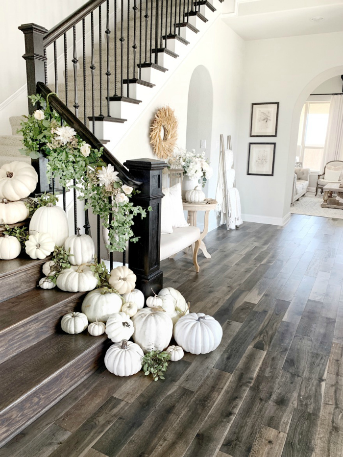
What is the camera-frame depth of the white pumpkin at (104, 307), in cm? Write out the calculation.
Edge pixels: (81, 305), (122, 305)
True size across the line of sight ≈ 25.8 cm
Apparent size = 122 − 81 = 41 px
Focal length ≈ 370 px
Distance = focal length × true size / apparent size = 370 × 25.8 / 41 = 232.8 cm
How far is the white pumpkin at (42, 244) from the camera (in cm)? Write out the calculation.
Edge pixels: (25, 245), (55, 245)
True size across the line of sight ≈ 19.4 cm
Apparent size = 55 − 25 = 30 px
Distance = focal length × true size / apparent size = 370 × 19.4 / 30 = 239.3 cm
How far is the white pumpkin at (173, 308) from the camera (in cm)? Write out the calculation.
Edge pixels: (163, 288), (182, 316)
True size across the line of sight ≈ 24.7 cm
Apparent size = √((182 − 163)² + (316 − 288)²) = 34 px
Distance = focal length × true size / apparent size = 370 × 24.7 / 34 = 268.8 cm
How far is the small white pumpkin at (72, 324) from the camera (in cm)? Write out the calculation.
Edge pixels: (60, 323), (88, 323)
True size across the line of sight ≈ 16.5 cm
Apparent size = 88 − 60 = 28 px
Distance = focal length × true size / apparent size = 370 × 16.5 / 28 = 218.0 cm
